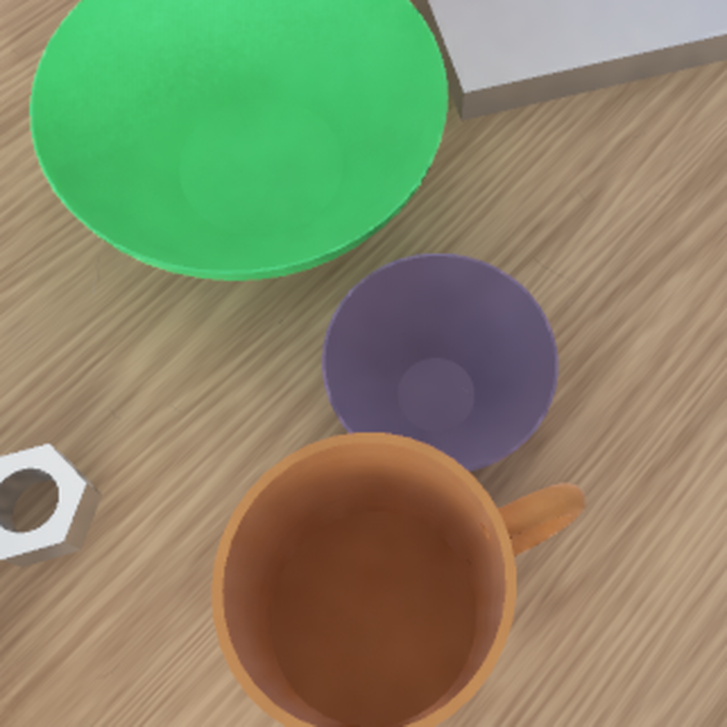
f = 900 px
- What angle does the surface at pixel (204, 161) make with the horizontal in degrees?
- around 0 degrees
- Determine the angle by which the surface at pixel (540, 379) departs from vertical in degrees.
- around 28 degrees
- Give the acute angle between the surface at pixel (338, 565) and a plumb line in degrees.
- around 90 degrees
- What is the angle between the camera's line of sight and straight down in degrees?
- around 21 degrees
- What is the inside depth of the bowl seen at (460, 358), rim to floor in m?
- around 0.04 metres
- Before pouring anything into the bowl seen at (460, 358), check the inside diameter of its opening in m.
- around 0.09 metres
